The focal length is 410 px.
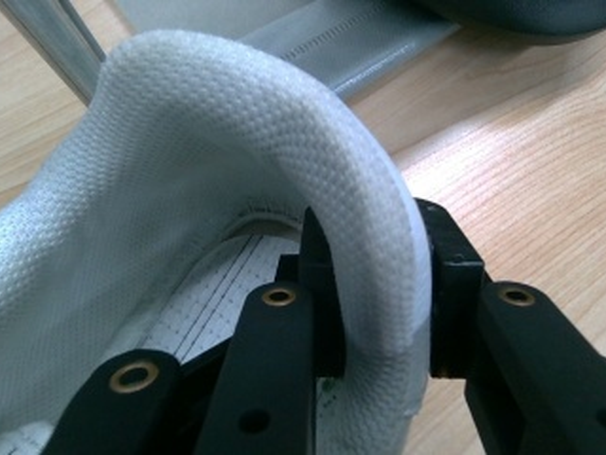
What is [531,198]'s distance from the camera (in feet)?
0.50

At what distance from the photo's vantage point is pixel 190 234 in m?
0.13

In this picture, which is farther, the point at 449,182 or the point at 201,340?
the point at 449,182

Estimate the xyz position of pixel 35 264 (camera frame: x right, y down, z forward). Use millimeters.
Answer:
(-65, 9, 104)

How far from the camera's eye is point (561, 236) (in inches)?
5.86

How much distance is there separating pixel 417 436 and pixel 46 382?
0.349 ft

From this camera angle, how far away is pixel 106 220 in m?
0.10

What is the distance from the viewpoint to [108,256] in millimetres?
104

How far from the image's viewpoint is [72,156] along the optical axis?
88 mm

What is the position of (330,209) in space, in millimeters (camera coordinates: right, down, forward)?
(5, -3, 71)

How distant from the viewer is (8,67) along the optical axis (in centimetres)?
16.6

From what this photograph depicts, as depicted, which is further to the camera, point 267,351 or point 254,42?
point 254,42

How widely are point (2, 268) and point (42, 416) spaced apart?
45mm

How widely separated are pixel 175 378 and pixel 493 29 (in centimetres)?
15.6

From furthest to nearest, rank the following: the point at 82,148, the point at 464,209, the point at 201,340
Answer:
the point at 464,209 > the point at 201,340 > the point at 82,148

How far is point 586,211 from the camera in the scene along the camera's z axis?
0.15m

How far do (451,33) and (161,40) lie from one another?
0.14 meters

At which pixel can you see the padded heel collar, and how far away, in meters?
(356, 236), 0.070 meters
